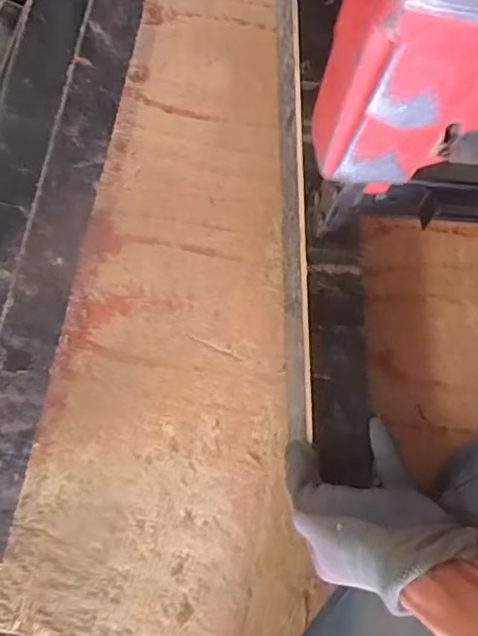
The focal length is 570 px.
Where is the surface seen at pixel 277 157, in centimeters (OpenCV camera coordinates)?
(3.6, -14.7, 51.8)

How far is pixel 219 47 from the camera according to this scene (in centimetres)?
53.3

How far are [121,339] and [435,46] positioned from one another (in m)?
0.342

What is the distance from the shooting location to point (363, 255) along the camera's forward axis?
0.506 metres

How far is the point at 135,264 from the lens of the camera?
1.653ft

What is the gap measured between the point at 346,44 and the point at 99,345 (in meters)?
0.320

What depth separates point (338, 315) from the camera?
1.441ft

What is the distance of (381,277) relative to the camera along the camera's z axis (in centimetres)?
50.3

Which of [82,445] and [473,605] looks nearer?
[473,605]

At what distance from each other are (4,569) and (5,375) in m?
0.151

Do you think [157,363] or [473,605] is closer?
[473,605]

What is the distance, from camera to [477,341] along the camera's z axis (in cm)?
49.1

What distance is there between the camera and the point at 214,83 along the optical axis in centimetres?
52.7

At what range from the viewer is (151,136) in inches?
20.43

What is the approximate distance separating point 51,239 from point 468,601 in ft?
1.295

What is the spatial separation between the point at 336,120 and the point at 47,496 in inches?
14.41

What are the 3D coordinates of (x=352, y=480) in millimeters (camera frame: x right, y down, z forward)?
(83, 118, 421)

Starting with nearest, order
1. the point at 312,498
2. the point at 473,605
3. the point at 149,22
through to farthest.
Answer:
the point at 473,605, the point at 312,498, the point at 149,22

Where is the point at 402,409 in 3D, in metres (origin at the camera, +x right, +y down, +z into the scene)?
(0.138, 0.076, 0.483)

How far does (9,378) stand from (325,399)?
0.820ft

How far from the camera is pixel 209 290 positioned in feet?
1.635

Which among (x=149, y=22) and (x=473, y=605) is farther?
(x=149, y=22)

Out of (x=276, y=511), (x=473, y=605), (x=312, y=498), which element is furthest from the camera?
(x=276, y=511)
